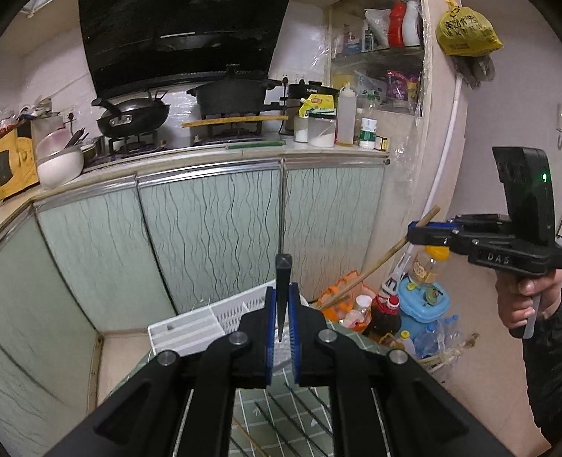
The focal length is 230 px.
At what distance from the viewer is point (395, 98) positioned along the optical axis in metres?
0.760

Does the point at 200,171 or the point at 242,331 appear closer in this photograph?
the point at 242,331

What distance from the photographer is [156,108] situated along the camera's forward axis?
679mm

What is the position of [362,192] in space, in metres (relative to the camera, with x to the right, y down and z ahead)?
(0.322, -0.145, 0.849)

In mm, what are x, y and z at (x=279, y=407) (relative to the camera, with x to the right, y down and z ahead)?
(-3, 332, 328)

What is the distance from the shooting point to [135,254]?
66.2 centimetres

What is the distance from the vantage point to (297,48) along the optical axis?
99.1 cm

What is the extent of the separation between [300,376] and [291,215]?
730 millimetres

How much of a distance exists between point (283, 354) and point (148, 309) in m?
0.703

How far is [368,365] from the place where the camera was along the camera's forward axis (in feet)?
0.214

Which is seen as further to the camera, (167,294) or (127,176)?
(167,294)

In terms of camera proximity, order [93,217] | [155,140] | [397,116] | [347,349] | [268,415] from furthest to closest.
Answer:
[155,140]
[397,116]
[93,217]
[268,415]
[347,349]

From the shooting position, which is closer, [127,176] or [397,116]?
[127,176]

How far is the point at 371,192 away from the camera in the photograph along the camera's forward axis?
34.10 inches

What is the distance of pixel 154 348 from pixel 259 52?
1165mm

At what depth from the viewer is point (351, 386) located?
0.052 m

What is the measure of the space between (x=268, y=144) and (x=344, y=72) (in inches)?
28.90

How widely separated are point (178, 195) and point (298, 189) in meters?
0.383

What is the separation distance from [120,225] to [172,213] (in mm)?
185

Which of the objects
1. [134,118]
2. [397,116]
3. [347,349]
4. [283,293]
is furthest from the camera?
[397,116]

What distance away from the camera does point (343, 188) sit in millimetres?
806

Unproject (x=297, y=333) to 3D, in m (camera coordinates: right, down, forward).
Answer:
(0.007, 0.041, 0.082)

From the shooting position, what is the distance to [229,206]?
2.322ft
